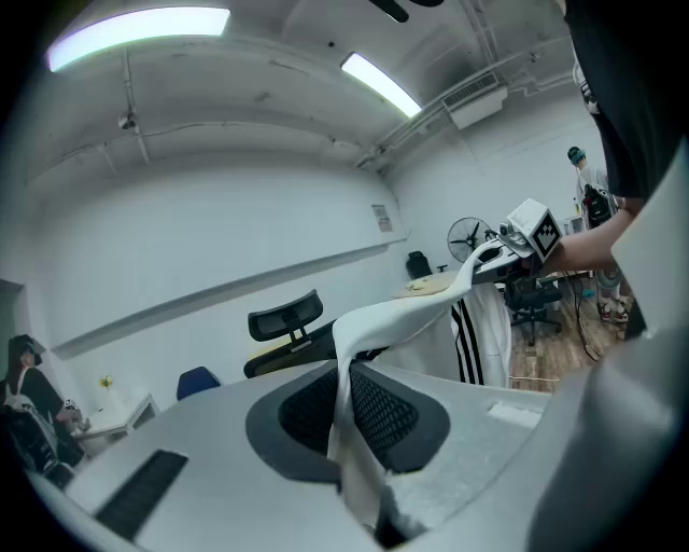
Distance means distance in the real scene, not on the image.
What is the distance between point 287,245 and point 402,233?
94.11 inches

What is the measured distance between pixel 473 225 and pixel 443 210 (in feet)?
2.22

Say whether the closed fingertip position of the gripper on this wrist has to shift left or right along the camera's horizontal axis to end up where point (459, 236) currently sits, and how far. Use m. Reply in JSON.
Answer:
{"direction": "right", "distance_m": 1.890}

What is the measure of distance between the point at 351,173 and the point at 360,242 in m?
1.35

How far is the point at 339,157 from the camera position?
2408 mm

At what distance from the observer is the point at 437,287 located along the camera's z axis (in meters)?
1.57

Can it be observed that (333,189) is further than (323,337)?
Yes

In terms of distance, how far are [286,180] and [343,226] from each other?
100.6cm

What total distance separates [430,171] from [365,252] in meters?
2.02

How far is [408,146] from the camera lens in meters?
2.58

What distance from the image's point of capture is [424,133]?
2.23 meters

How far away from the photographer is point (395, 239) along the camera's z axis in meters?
3.02

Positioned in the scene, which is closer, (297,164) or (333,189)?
(297,164)

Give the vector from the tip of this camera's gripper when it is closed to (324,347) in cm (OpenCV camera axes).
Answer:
(-10.0, 27.4, 59.9)

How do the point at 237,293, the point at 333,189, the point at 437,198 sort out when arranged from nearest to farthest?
the point at 237,293 → the point at 333,189 → the point at 437,198

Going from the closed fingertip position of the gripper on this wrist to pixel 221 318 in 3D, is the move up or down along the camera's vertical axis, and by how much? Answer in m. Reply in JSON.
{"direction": "down", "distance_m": 0.360}

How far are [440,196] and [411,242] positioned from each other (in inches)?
42.28

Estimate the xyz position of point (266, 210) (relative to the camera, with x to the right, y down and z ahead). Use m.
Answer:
(-0.888, -0.748, 1.671)

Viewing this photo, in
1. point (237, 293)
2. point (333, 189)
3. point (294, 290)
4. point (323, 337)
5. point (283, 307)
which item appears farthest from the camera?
point (333, 189)

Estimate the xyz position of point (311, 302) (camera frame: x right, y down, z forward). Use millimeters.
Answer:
(-147, 115, 709)

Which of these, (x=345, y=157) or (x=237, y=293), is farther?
(x=345, y=157)

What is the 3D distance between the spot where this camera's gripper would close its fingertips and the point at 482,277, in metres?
0.27

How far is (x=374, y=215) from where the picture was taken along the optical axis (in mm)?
2762

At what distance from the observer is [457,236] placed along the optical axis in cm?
236.0

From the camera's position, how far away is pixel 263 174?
1.70m

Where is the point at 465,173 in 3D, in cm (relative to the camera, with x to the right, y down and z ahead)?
(204.8, -175.6, 210.3)

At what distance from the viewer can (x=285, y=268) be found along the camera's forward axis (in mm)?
1827
